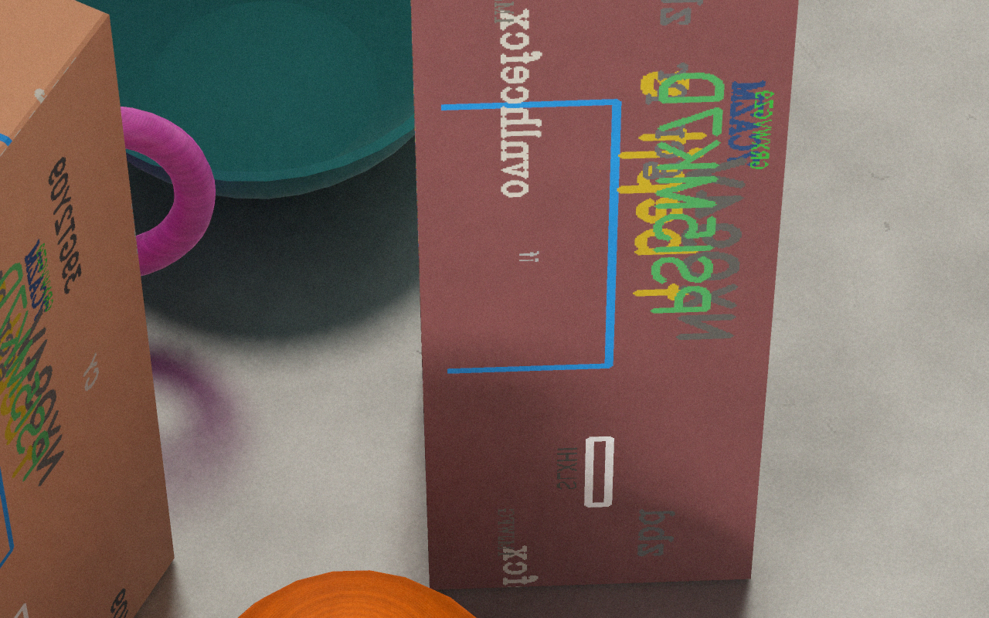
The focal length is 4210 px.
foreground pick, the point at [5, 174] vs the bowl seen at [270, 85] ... point at [5, 174]
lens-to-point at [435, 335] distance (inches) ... 36.3
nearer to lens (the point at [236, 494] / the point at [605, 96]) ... point at [605, 96]
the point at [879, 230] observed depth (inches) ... 42.1
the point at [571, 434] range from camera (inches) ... 37.6
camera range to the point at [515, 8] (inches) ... 32.8
